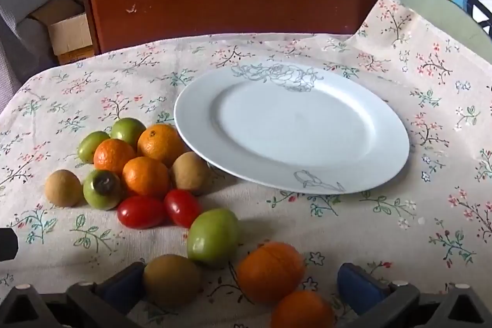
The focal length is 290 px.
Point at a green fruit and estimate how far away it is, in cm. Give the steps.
Position in the image: (213, 232)
Endpoints: (203, 264), (223, 208)
Size in the image = √((223 - 203)² + (264 - 208)²) = 59 px
Real size ≈ 3.2 cm
Depth = focal length · real size / size in the image = 290 · 3.2 / 59 = 15.7 cm
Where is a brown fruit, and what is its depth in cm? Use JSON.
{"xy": [172, 280], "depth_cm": 13.2}
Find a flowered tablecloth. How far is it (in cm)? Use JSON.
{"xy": [461, 208], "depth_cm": 18.6}
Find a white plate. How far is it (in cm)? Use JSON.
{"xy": [192, 119], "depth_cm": 22.9}
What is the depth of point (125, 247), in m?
0.166
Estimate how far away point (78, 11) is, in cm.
55.9
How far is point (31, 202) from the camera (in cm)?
19.1
